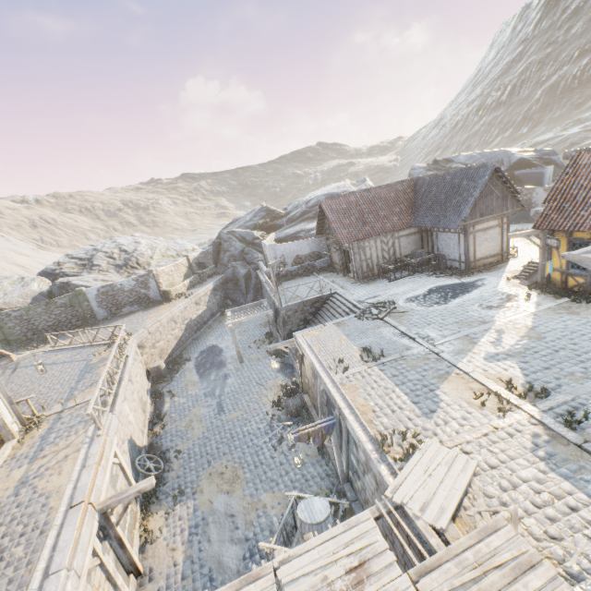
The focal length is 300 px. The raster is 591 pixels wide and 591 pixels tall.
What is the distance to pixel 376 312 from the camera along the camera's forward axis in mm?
15492

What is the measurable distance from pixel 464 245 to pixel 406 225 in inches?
167

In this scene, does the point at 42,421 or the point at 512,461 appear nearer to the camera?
the point at 512,461

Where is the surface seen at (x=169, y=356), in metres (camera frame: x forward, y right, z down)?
(23.05, -9.83, 4.79)

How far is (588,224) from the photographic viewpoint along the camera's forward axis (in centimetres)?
1138

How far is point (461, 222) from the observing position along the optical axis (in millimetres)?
16766

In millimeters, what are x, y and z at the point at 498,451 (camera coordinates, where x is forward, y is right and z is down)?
(6941, 4761, 3655)

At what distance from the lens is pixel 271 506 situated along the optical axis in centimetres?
1031

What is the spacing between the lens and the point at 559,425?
716 centimetres

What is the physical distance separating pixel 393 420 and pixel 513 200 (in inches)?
649

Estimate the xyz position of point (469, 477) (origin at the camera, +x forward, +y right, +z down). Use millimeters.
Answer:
(6344, 3737, 3915)

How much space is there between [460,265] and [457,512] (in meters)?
15.8

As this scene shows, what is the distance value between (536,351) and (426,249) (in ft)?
41.6

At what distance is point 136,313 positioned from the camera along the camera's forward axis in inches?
1033

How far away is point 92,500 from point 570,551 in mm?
10788

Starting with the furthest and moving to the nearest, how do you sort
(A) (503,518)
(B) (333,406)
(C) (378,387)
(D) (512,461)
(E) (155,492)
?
(E) (155,492)
(B) (333,406)
(C) (378,387)
(D) (512,461)
(A) (503,518)

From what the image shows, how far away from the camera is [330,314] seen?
750 inches

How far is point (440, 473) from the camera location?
657 cm

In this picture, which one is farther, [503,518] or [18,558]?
[18,558]

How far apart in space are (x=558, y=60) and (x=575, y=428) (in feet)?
369

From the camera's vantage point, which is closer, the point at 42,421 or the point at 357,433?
the point at 357,433

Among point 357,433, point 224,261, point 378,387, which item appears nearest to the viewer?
point 357,433

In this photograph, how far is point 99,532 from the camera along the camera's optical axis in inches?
321
